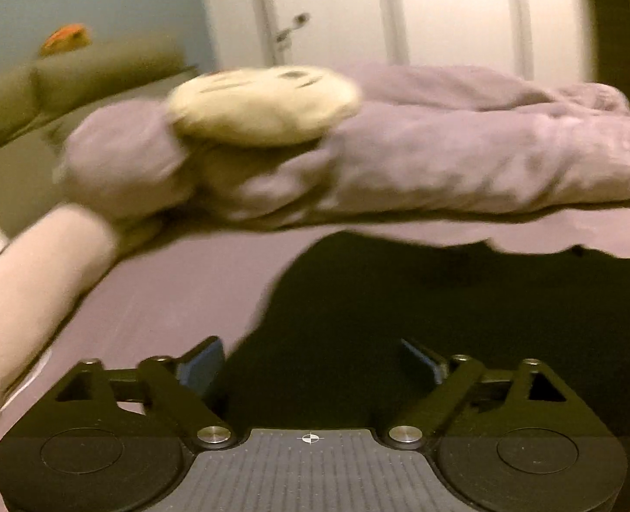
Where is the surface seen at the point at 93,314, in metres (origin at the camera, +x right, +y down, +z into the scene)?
(-0.302, 0.078, 0.360)

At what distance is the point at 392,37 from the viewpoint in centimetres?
158.2

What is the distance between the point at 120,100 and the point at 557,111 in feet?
4.74

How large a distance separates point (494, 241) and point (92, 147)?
1.924 feet

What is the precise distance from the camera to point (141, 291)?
1.280 feet

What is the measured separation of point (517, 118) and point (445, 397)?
20.70 inches

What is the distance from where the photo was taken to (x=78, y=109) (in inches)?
32.92

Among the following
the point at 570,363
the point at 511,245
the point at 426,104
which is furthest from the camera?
the point at 426,104

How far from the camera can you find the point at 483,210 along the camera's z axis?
1.363ft

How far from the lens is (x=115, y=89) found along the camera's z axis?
0.96 m

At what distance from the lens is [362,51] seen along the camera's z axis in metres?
1.69

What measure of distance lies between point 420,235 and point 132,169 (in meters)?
0.41

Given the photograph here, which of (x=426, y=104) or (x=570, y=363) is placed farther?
(x=426, y=104)

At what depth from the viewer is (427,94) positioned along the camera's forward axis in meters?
0.62

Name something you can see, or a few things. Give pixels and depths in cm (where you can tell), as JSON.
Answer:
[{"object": "cream face cushion", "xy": [261, 106], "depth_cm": 40.0}, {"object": "pale pink bolster", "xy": [27, 288]}, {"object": "crumpled purple duvet", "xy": [482, 158], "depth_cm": 39.7}, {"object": "purple bed cover", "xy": [170, 297], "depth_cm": 37.2}, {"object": "black garment", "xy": [439, 314], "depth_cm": 24.9}, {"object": "green sofa", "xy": [48, 97]}]

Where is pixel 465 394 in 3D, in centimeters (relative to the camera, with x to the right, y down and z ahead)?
(4.1, 3.7, 7.5)

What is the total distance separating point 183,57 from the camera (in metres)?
1.32

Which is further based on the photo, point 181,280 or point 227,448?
point 181,280
